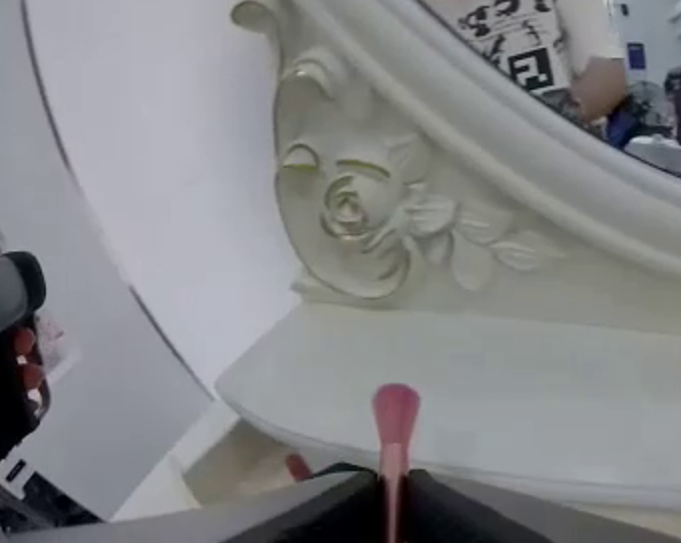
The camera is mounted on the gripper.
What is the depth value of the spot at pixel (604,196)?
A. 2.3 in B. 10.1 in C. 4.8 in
C. 4.8 in
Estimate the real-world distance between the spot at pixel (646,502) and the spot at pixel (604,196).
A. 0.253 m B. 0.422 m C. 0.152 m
C. 0.152 m
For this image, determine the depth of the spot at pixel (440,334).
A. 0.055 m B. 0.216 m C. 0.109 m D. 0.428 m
B. 0.216 m
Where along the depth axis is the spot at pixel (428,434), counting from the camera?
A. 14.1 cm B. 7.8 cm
A. 14.1 cm
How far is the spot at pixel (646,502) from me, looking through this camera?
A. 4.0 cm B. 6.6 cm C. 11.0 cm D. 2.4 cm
B. 6.6 cm
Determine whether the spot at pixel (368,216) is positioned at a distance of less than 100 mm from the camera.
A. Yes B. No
B. No
